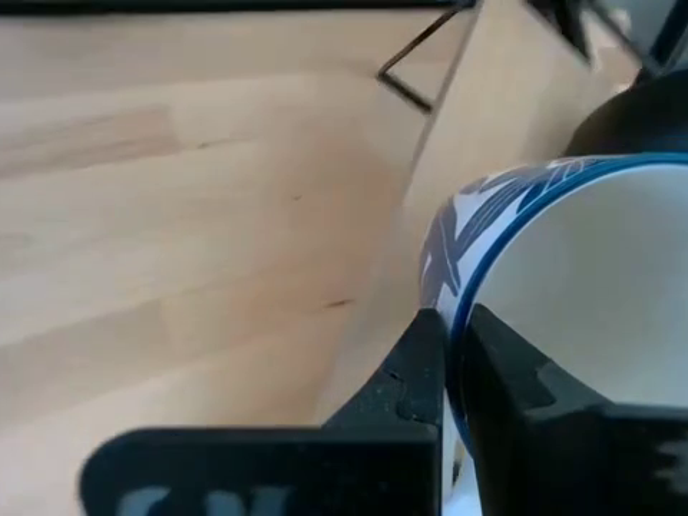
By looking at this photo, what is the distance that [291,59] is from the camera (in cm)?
37.5

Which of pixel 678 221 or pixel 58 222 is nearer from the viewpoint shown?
pixel 678 221

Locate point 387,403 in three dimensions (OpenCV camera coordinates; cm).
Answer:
(0.6, 2.0, 6.3)

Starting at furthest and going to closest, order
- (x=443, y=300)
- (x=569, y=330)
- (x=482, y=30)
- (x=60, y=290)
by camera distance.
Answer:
(x=60, y=290) > (x=482, y=30) > (x=569, y=330) > (x=443, y=300)

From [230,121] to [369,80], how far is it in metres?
0.13

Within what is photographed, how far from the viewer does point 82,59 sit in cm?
31.8

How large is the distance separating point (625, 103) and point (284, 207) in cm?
23.8

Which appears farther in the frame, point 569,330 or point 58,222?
point 58,222

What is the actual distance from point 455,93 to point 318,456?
246 mm

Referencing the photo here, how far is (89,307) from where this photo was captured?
0.31m

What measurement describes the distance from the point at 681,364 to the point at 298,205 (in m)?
0.29

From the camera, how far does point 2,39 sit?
302 millimetres

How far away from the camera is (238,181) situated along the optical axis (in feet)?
1.15

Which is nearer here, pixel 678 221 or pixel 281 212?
pixel 678 221

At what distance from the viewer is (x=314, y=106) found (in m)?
0.38

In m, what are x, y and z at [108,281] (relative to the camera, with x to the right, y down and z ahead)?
(-0.150, 0.015, 0.313)

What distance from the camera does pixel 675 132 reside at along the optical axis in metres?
0.20

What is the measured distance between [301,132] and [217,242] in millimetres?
110

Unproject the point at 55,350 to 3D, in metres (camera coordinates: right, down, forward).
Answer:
(-0.175, 0.056, 0.298)

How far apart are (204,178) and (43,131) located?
0.10m

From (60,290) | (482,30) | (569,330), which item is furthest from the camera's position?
(60,290)

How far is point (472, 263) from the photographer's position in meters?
0.10

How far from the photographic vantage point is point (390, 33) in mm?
415
